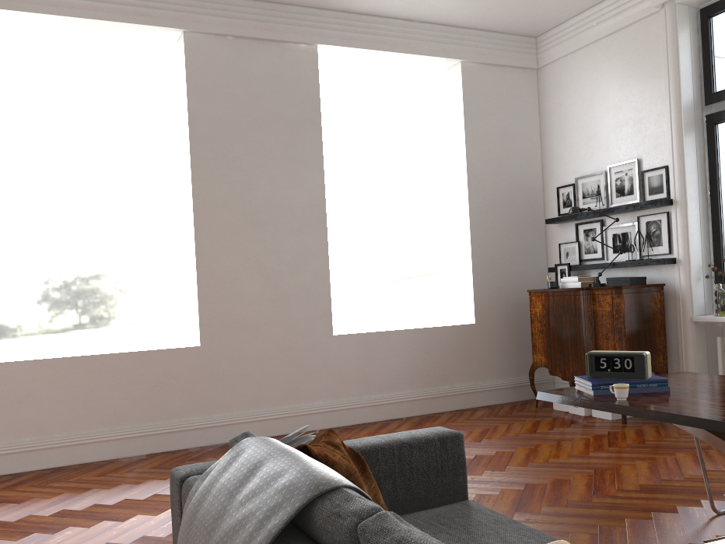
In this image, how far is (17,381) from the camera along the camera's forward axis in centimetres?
539

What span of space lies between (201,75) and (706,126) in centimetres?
451

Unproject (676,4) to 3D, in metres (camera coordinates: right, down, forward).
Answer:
(2.75, -2.35, 6.18)

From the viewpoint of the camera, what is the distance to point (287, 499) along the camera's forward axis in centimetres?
178

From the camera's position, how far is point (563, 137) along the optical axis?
24.5 ft

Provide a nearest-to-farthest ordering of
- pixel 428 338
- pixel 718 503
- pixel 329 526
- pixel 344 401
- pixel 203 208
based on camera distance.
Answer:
1. pixel 329 526
2. pixel 718 503
3. pixel 203 208
4. pixel 344 401
5. pixel 428 338

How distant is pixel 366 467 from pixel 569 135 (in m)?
5.66

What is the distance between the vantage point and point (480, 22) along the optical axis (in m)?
7.26

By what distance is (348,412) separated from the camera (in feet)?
21.6

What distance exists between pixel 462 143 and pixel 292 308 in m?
2.61

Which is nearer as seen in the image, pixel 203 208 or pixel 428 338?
pixel 203 208

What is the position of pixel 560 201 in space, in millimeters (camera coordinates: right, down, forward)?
(2131, -760, 7498)

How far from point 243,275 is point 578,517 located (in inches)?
143

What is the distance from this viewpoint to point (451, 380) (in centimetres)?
714

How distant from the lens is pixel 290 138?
650 centimetres

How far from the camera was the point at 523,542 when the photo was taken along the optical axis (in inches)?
92.6

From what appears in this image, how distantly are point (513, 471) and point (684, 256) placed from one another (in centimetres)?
275

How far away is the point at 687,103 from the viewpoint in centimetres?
617

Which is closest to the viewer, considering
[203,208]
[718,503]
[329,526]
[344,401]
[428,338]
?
[329,526]

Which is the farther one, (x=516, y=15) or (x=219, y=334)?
(x=516, y=15)

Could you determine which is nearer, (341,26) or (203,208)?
(203,208)

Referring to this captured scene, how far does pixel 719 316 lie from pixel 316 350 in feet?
11.6

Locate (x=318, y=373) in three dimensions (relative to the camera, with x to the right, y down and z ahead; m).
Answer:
(-0.42, 0.97, 6.50)
